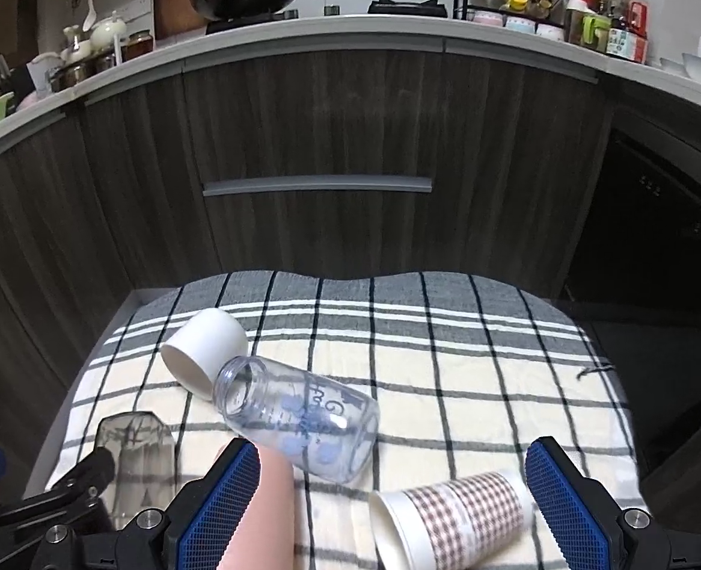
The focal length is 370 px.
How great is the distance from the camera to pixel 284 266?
41.33 inches

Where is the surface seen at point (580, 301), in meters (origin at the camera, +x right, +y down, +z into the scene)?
(0.592, 0.026, 0.829)

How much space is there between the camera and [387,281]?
1.474ft

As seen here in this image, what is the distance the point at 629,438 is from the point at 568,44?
77.0cm

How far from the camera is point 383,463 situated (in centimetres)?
26.6

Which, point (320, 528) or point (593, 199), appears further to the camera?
point (593, 199)

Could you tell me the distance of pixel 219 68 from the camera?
2.367ft

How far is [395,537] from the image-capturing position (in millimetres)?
204

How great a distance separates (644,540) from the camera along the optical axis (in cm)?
4.6

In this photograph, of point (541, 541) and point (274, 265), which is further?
point (274, 265)

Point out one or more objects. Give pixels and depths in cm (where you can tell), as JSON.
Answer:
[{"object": "patterned paper cup", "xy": [450, 523], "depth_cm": 16.8}, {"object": "pink cup", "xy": [261, 542], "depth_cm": 16.9}, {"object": "clear bottle", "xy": [303, 418]}]

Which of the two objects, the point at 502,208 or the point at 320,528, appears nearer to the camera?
the point at 320,528

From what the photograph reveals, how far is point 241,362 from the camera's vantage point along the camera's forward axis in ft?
0.903

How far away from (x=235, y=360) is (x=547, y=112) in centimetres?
81.9

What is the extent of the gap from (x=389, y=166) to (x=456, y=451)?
2.343ft

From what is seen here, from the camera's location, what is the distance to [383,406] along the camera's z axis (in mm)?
310

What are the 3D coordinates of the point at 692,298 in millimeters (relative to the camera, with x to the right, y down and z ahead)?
(540, -4, 405)

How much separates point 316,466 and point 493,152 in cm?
79.2
